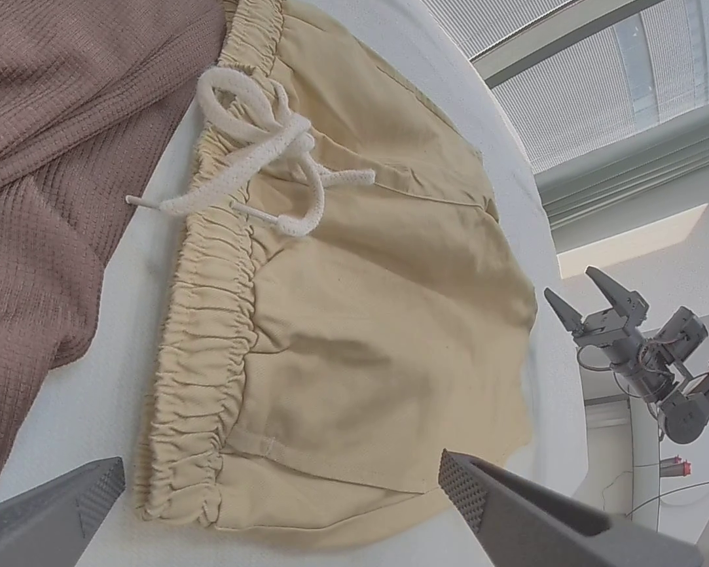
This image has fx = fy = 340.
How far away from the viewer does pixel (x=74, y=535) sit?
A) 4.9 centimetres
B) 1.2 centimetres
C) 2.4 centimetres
A
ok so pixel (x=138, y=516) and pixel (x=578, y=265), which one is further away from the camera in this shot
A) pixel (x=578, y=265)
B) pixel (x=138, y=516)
A
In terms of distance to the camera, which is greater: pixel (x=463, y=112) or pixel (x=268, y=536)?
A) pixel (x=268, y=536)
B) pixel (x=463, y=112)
B
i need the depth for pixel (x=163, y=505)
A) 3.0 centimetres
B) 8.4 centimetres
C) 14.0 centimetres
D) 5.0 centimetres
B
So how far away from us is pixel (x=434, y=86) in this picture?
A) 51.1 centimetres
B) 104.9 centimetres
A
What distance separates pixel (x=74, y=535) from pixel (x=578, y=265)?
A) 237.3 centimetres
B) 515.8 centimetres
A
